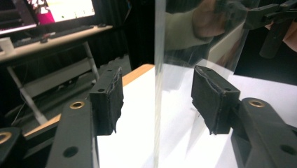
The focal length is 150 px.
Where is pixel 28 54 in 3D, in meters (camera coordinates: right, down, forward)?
(-0.773, -0.194, 0.974)

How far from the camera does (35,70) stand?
156.6 cm

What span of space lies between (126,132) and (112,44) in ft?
8.408

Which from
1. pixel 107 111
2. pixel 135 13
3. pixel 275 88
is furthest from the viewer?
pixel 135 13

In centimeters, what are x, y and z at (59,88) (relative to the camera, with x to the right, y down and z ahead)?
(-124.5, 5.1, 210.4)

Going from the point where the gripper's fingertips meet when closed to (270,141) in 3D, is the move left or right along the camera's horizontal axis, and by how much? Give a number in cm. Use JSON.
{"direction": "right", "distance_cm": 3.6}

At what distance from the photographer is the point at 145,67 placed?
0.756m

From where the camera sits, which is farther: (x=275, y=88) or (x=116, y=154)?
(x=275, y=88)

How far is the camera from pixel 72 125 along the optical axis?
60mm

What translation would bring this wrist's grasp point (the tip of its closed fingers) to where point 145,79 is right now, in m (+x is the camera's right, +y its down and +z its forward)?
(-0.018, -0.011, 0.502)

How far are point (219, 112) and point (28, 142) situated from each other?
9.1 centimetres

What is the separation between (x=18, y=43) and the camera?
1278 mm

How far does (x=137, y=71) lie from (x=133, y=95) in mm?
227

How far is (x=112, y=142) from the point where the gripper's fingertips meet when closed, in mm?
298

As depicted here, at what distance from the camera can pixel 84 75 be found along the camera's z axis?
2.447 m

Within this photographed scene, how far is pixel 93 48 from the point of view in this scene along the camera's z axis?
2427 millimetres

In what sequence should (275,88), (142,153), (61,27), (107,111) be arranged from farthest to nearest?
(61,27) → (275,88) → (142,153) → (107,111)

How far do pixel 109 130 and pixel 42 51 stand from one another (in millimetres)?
1200

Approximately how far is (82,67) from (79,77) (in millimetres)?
571

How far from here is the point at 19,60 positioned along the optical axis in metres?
0.946

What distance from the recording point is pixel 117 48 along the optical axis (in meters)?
2.819

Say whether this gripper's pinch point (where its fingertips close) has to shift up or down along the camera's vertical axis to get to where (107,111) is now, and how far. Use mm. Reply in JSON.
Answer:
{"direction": "down", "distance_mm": 19}

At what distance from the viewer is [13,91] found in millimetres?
1502

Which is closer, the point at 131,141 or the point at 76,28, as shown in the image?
the point at 131,141

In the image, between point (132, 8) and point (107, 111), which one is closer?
point (107, 111)

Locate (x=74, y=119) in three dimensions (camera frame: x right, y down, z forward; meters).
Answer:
(-0.031, 0.015, 0.064)

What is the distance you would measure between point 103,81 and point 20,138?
44 mm
